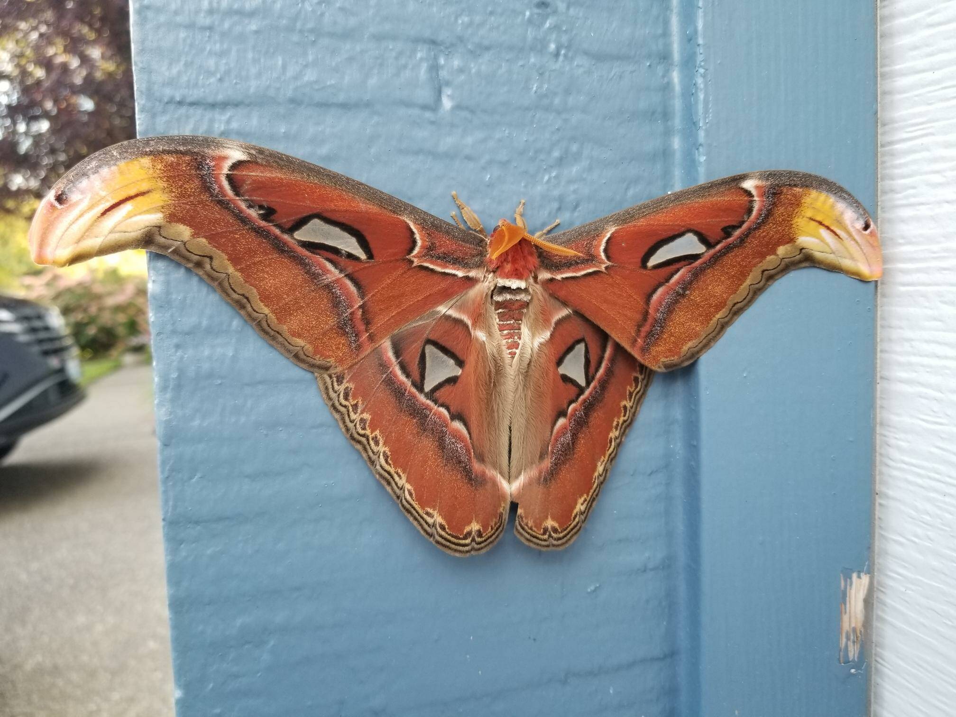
Question: Estimate the distance that separates the paint chip on post at (852, 614) and the atlas moth at (460, 309).
1. 0.044 meters
2. 0.079 meters
3. 0.142 meters
Answer: 3.

Question: Could you estimate how far the paint chip on post is from the camera?
1. 0.383 meters
2. 0.253 meters
3. 0.167 meters
4. 0.579 meters
Answer: 2.

Question: Where along the depth axis is the atlas moth, counting from the camera?
1. 0.230 meters
2. 0.138 meters
Answer: 1.

Question: how far is it the spot at (857, 115) to the spot at (711, 241)
1. 0.090 meters
2. 0.217 meters
3. 0.058 meters
4. 0.140 meters
Answer: 3.

Question: How far does the spot at (857, 115) lie from the point of view of this shot?
1. 0.245 meters
2. 0.516 meters
Answer: 1.

